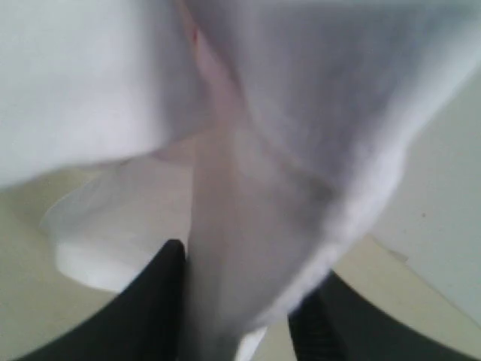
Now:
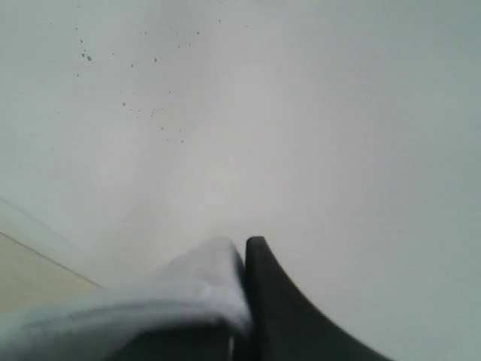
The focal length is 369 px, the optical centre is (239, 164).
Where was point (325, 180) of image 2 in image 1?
out of view
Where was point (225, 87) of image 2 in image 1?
out of view
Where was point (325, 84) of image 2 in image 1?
out of view
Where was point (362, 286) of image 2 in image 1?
out of view
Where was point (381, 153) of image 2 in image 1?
out of view
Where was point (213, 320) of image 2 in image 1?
on the gripper
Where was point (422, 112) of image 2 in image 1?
out of view
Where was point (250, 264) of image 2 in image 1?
on the gripper
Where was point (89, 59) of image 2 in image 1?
out of view
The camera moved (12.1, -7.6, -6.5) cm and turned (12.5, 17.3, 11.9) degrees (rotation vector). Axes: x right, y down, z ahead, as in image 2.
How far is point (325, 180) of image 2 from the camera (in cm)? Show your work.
Same point in image 1: out of view, so can't triangulate
Depth by eye ~ 42.1 cm
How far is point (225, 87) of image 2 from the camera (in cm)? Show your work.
Same point in image 1: out of view, so can't triangulate
Depth by eye ~ 43.1 cm
